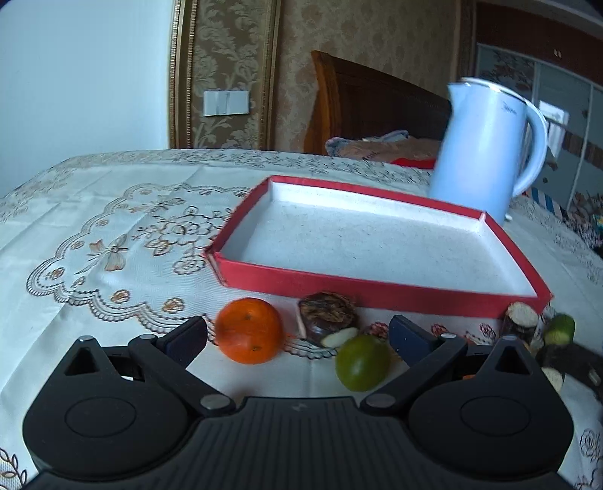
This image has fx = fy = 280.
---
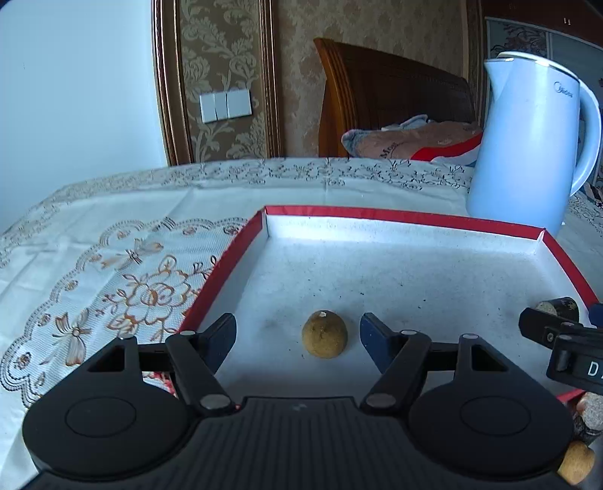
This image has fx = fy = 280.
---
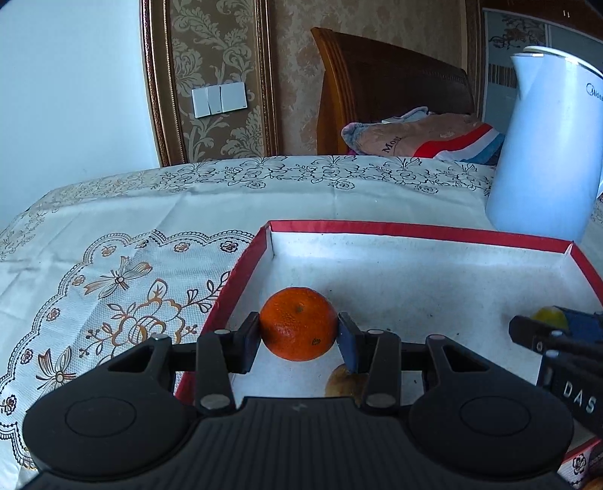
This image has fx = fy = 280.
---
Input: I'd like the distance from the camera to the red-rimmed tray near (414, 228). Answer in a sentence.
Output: The range from the camera to the red-rimmed tray near (414, 228) is 0.220 metres.
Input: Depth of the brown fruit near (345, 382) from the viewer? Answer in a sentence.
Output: The range from the camera to the brown fruit near (345, 382) is 0.126 metres.
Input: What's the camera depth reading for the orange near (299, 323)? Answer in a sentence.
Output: The orange near (299, 323) is at a depth of 0.134 metres.
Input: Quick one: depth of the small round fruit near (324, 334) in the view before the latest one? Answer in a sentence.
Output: The distance from the camera to the small round fruit near (324, 334) in the view before the latest one is 0.160 metres.
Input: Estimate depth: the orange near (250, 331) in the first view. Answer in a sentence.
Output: In camera coordinates, the orange near (250, 331) in the first view has a depth of 0.158 metres.
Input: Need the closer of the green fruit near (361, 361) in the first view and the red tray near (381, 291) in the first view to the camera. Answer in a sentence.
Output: Between the green fruit near (361, 361) in the first view and the red tray near (381, 291) in the first view, the one closer to the camera is the green fruit.
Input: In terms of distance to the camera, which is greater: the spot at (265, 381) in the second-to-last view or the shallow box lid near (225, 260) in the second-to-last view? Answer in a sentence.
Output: In terms of distance to the camera, between the spot at (265, 381) in the second-to-last view and the shallow box lid near (225, 260) in the second-to-last view the larger belongs to the shallow box lid near (225, 260) in the second-to-last view.
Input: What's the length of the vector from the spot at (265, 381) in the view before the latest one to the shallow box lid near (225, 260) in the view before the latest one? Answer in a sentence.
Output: Measured in 3D, the distance from the spot at (265, 381) in the view before the latest one to the shallow box lid near (225, 260) in the view before the latest one is 0.096 metres.
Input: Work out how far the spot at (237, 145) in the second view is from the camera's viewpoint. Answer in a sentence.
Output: The spot at (237, 145) in the second view appears at a camera distance of 0.899 metres.
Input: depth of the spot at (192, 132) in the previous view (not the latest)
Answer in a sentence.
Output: Measured from the camera, the spot at (192, 132) in the previous view (not the latest) is 0.774 metres away.
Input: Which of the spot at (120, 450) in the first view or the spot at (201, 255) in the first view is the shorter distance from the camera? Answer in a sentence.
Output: For the spot at (120, 450) in the first view versus the spot at (201, 255) in the first view, closer to the camera is the spot at (120, 450) in the first view.
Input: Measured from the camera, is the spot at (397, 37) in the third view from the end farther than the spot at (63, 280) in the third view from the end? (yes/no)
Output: Yes
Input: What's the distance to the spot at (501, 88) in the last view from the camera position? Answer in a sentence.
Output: Seen from the camera, the spot at (501, 88) in the last view lies at a depth of 2.254 metres.
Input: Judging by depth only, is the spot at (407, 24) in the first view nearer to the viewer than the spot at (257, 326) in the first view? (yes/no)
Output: No
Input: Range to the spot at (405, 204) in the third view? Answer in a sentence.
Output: Seen from the camera, the spot at (405, 204) in the third view lies at a depth of 0.328 metres.
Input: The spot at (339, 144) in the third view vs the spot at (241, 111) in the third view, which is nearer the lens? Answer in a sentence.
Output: Weighing the spot at (339, 144) in the third view against the spot at (241, 111) in the third view for camera distance, the nearer is the spot at (241, 111) in the third view.
